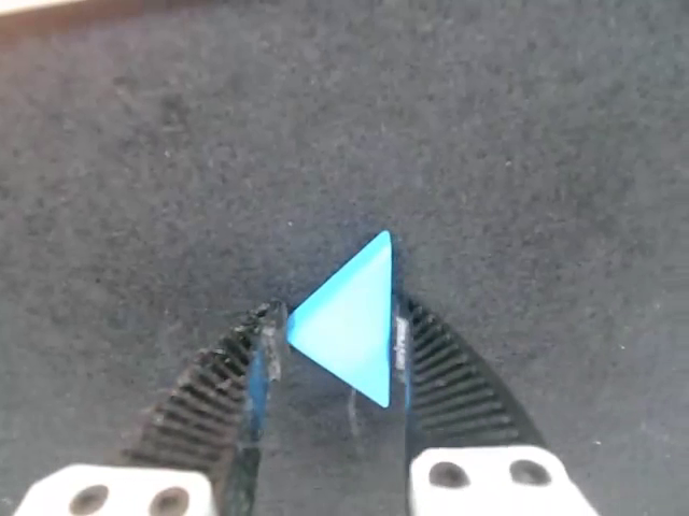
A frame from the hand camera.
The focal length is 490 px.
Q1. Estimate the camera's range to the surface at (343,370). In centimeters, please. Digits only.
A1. 11.9

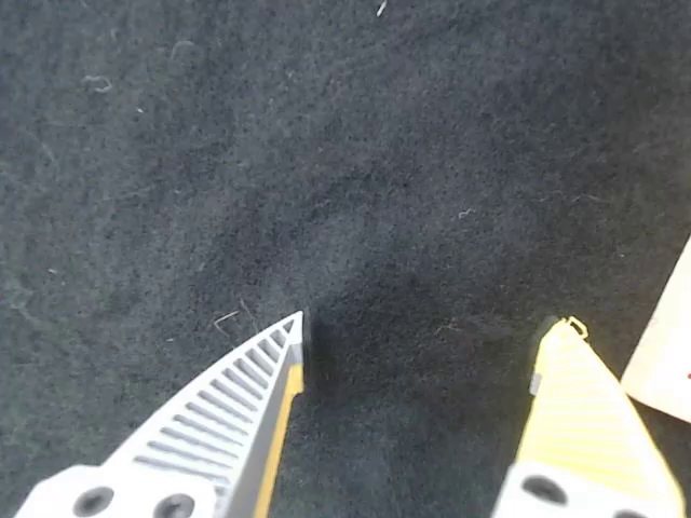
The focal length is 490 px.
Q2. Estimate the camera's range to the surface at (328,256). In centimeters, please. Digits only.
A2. 12.3

